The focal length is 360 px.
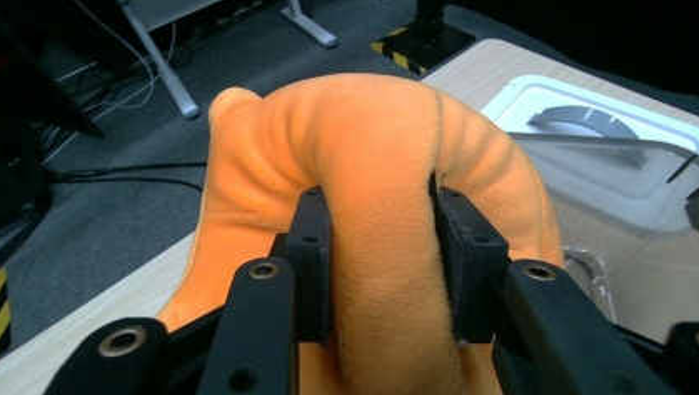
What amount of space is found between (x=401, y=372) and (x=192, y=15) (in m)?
2.371

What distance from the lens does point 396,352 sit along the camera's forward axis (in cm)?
8.3

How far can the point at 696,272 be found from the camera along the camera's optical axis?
325 millimetres

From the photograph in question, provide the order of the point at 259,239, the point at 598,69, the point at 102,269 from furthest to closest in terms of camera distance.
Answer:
the point at 598,69
the point at 102,269
the point at 259,239

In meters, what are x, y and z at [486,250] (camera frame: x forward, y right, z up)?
(0.075, 0.028, -0.011)

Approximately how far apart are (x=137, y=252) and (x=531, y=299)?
138.2 cm

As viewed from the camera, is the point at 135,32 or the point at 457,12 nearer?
the point at 135,32

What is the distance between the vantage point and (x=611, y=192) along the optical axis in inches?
15.09

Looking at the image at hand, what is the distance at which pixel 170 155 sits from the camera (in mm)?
1478

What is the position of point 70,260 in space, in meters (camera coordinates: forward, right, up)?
(1.229, -0.961, -0.219)

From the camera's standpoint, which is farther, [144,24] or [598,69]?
[144,24]

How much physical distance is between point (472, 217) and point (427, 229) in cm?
1.1

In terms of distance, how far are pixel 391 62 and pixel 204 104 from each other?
0.881m

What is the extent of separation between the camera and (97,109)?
1.764 m

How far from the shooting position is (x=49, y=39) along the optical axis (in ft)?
5.950

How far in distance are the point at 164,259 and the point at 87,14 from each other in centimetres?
182.5

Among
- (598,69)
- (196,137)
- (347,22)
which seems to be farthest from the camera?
(347,22)

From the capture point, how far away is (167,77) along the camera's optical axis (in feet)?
5.688

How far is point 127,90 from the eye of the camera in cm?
181.9

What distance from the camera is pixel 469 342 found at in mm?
81

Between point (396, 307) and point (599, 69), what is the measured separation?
1.589 meters

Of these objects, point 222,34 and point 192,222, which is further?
point 222,34

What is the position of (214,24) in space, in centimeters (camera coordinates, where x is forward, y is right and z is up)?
(210.8, -79.7, 102.4)
